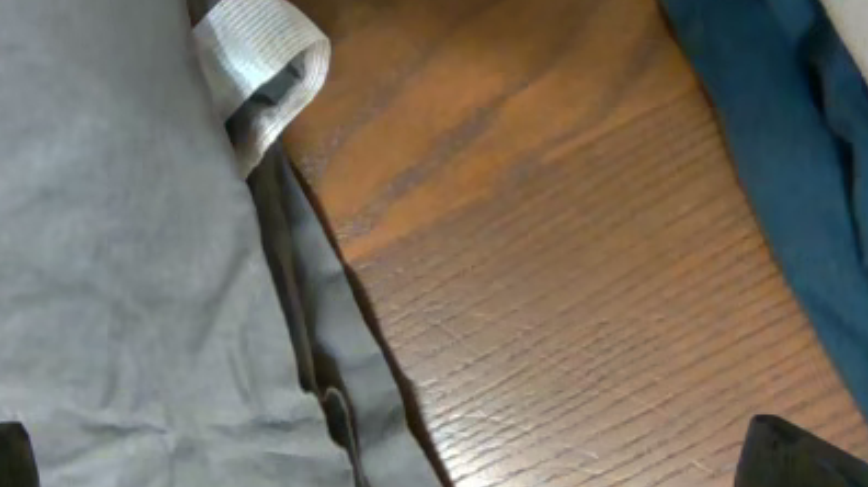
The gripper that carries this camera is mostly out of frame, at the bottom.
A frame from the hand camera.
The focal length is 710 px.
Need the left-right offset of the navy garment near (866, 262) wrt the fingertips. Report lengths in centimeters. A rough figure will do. right 13 cm
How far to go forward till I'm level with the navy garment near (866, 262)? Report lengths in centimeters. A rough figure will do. 10 cm
